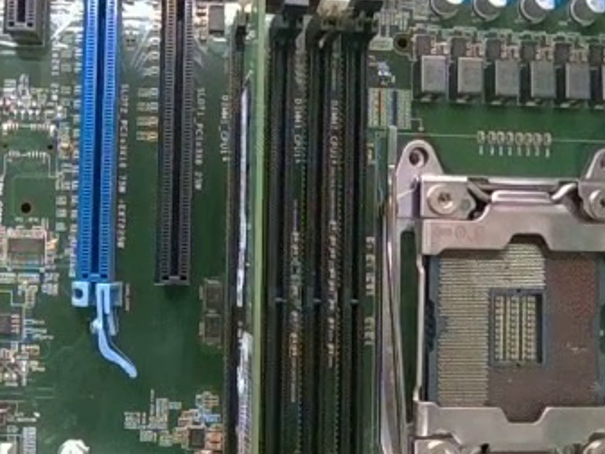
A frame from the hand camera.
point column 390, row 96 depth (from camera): 20.6 centimeters.
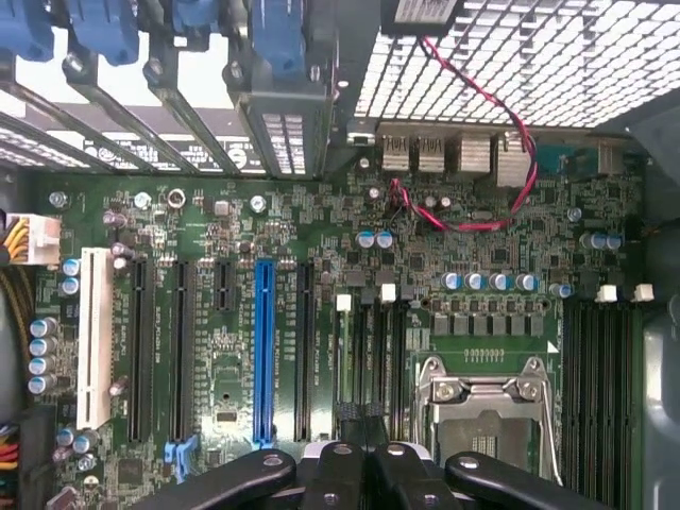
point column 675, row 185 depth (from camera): 21.2 centimeters.
